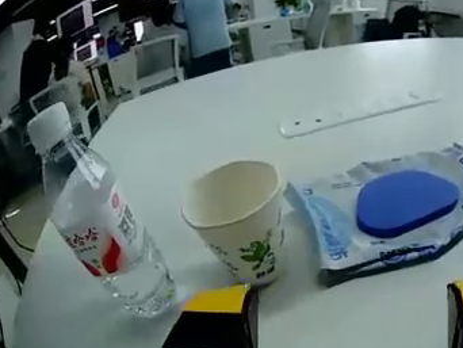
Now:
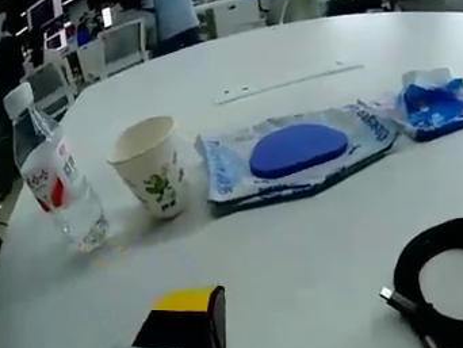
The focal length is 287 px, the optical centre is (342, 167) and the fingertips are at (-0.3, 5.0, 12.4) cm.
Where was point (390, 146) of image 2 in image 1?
out of view
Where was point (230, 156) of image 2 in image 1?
[330, 208]
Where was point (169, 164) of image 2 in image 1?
[274, 227]
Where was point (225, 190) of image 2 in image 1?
[338, 254]
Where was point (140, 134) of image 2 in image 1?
[228, 187]
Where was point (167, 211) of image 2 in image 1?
[262, 279]
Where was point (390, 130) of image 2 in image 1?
out of view
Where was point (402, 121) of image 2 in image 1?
out of view
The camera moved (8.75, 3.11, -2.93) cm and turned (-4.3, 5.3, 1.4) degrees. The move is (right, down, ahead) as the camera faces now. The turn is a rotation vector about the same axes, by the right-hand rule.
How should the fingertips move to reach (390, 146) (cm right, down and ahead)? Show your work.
Match in image 1: out of view, so can't triangulate
Depth ~ 31.0 cm
Right of the camera = (x - centre x) * depth / focal length = (390 - 342) * 31.0 / 287 = 5.2 cm
Down from the camera = (y - centre y) * depth / focal length = (146 - 167) * 31.0 / 287 = -2.3 cm
From the fingertips = (right, down, depth) - fingertips = (5.2, -2.3, 31.0) - (-0.3, 5.0, 12.4) = (5.5, -7.3, 18.6) cm
Between the fingers? no
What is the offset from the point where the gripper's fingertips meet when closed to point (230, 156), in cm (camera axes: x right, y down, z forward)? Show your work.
Match in image 1: (330, 208)
Lens distortion: too large to triangulate
Depth ~ 29.9 cm
Right of the camera ~ -12.3 cm
Down from the camera ~ -1.2 cm
From the fingertips = (right, down, depth) - fingertips = (-12.3, -1.2, 29.9) - (-0.3, 5.0, 12.4) = (-12.0, -6.2, 17.5) cm
Between the fingers? no
